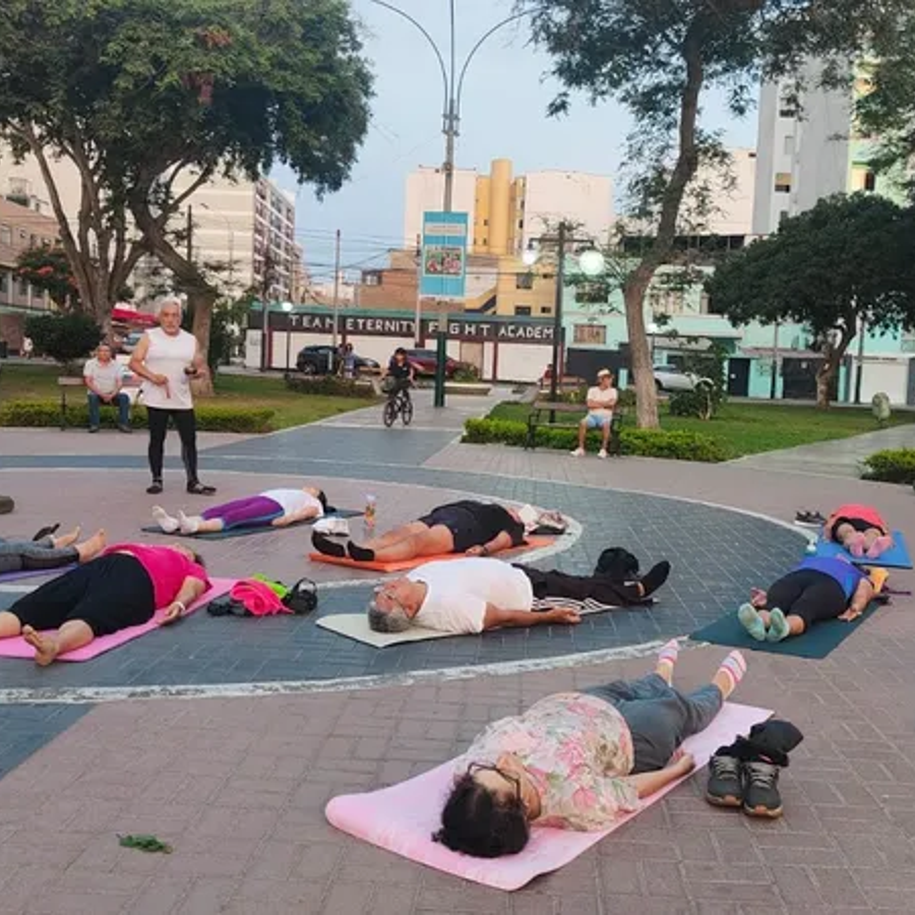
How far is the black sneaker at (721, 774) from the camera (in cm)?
407.4
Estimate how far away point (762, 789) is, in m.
3.98
